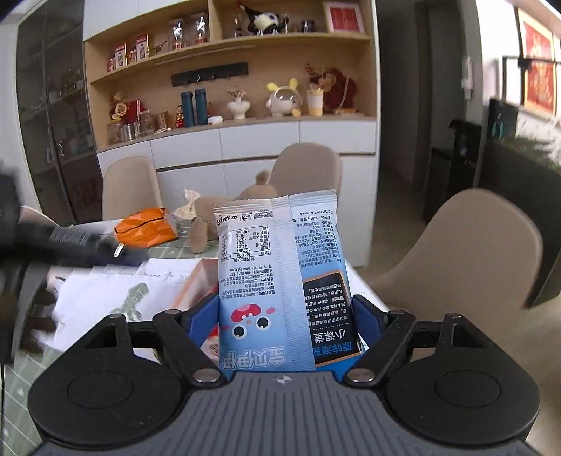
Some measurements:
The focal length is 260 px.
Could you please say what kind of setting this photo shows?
An indoor room with a table and chairs
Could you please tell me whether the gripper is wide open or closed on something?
Closed on a packet
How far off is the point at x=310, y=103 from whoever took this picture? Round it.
126 centimetres
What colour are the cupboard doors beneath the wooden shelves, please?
White
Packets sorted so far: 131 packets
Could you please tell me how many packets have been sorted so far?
So far, 131 packets have been sorted.
